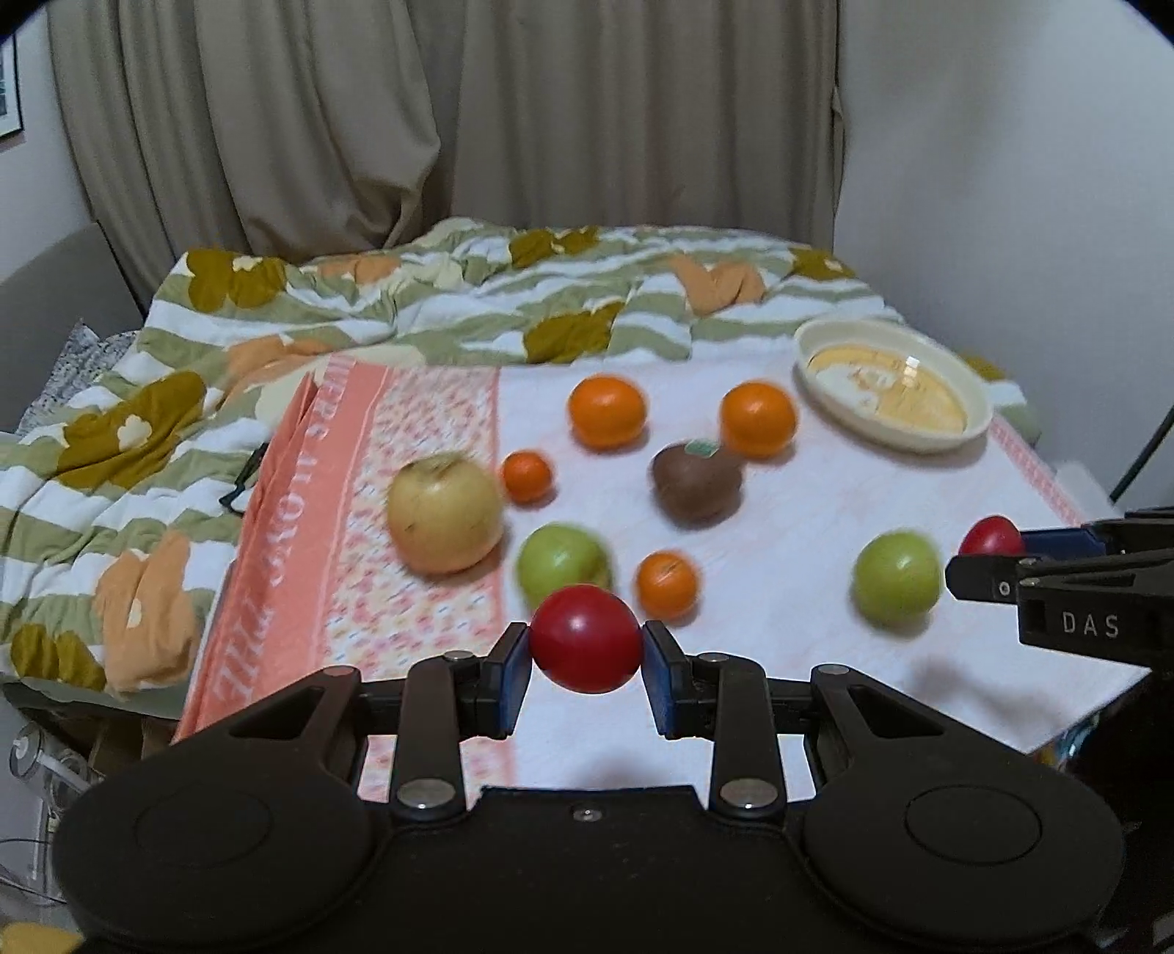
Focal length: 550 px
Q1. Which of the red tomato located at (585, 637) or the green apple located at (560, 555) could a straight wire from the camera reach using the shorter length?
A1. The red tomato.

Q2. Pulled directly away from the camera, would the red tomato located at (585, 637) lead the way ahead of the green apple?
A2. No.

